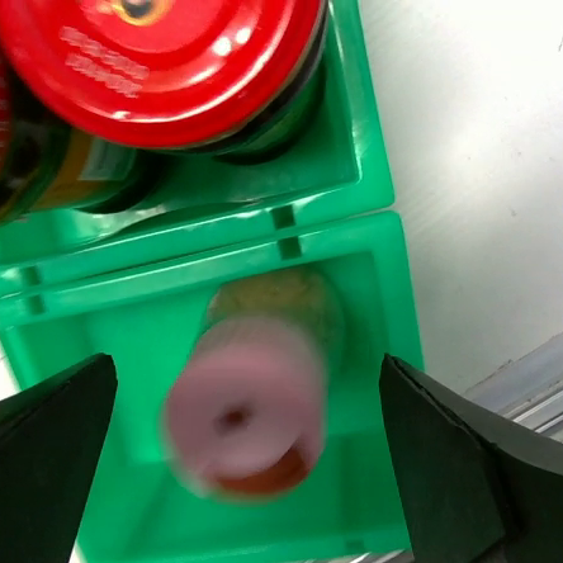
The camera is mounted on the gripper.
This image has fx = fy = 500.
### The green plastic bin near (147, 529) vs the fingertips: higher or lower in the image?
Lower.

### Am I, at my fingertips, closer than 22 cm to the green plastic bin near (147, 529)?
Yes.

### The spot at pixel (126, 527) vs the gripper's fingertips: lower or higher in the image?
Lower.

